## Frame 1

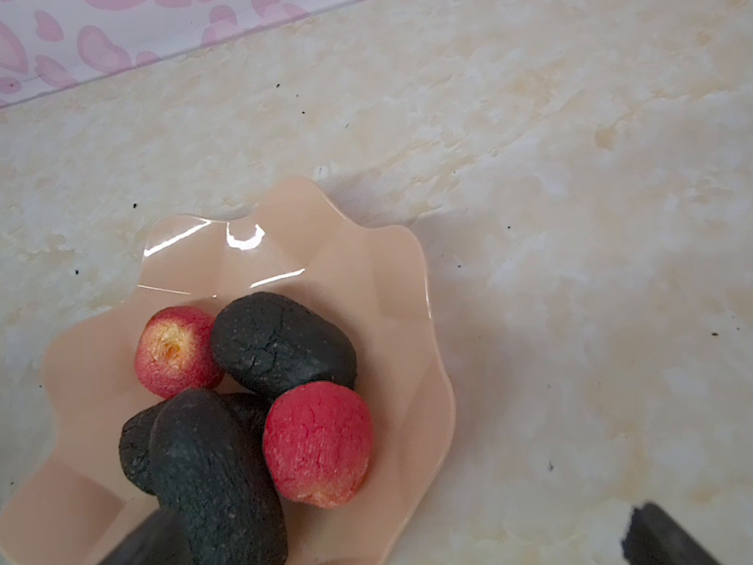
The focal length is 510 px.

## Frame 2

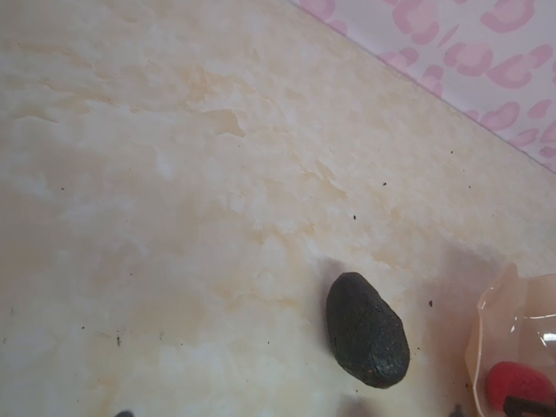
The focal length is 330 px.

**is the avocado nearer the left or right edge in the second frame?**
right

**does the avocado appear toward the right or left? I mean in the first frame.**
left

